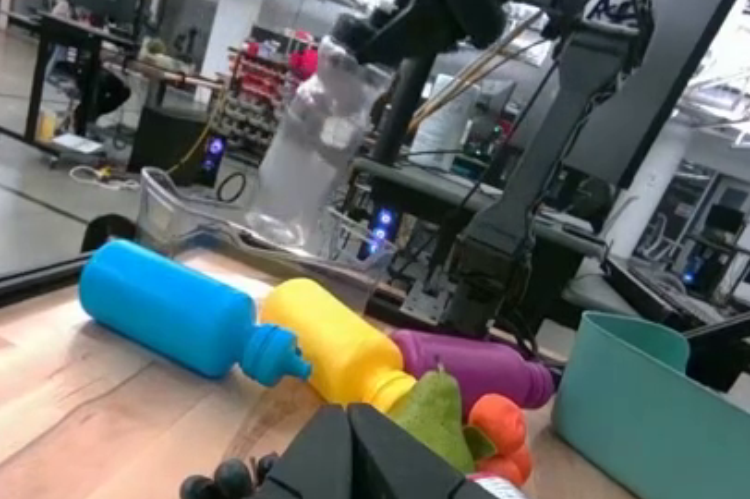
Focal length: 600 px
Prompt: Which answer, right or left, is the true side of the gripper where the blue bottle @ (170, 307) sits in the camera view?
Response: Left.

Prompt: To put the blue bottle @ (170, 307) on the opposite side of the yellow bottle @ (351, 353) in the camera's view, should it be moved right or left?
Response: Right.

